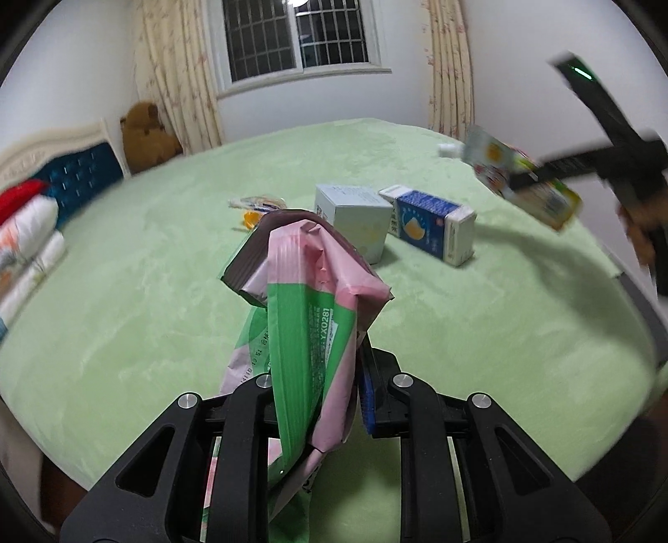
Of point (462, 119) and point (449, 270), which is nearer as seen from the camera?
point (449, 270)

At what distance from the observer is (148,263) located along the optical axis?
32.8 centimetres

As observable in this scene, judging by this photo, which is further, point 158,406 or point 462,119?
point 462,119

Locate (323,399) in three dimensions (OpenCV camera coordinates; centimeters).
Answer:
(-0.4, 4.1, 7.4)

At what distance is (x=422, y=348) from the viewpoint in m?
0.169

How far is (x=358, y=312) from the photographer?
83mm

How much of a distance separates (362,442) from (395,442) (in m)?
0.019

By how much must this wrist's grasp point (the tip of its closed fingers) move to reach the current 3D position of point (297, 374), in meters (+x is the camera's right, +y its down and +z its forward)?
(-0.011, -0.005, -0.062)

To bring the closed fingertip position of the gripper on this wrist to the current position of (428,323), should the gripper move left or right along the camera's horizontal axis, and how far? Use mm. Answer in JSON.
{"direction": "right", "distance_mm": 71}

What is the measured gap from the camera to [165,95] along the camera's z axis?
58.61 inches

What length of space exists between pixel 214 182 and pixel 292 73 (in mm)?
1815

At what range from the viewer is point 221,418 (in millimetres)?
64

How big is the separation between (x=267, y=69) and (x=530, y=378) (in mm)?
2661

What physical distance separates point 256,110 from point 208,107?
432 millimetres

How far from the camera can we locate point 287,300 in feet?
0.237

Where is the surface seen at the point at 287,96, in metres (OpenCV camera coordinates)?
(-0.412, -1.481, 1.795)

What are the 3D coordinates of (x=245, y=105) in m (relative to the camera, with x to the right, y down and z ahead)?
(-0.789, -1.436, 1.787)

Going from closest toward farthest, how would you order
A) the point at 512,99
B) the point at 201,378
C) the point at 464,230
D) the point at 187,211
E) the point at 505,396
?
the point at 505,396, the point at 201,378, the point at 464,230, the point at 187,211, the point at 512,99

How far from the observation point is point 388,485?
101mm

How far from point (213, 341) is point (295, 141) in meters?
0.912

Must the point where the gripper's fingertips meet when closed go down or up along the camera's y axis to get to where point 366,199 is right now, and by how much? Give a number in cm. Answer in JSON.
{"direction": "up", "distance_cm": 9.8}

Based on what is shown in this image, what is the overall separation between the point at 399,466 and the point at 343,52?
8.903 feet

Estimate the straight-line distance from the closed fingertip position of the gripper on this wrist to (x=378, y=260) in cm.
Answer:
13.4

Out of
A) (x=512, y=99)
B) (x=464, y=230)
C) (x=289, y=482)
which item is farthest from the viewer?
(x=512, y=99)

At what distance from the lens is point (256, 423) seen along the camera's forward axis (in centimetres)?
5.9

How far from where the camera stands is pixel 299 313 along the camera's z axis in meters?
0.072

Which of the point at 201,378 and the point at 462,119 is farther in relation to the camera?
the point at 462,119
